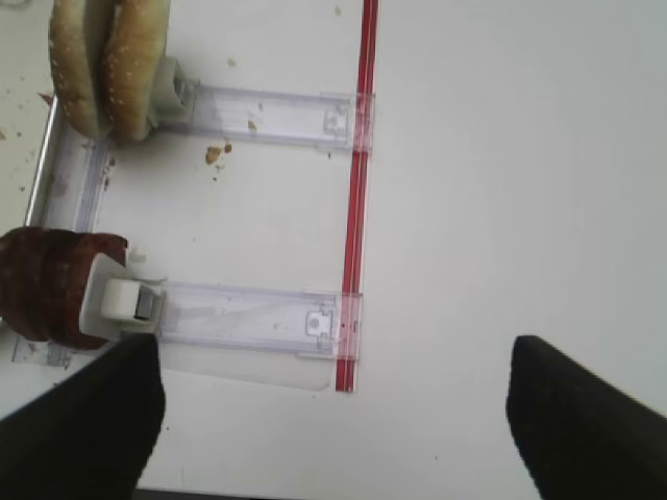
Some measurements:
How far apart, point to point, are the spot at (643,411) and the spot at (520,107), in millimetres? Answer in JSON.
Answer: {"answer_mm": 291}
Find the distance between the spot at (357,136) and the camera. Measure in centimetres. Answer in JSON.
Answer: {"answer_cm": 33.1}
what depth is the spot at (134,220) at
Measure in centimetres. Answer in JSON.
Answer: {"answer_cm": 31.1}
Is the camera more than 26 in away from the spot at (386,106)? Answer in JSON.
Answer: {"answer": false}
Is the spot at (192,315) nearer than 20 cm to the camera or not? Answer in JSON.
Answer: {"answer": false}
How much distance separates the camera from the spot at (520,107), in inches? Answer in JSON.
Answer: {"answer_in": 13.5}
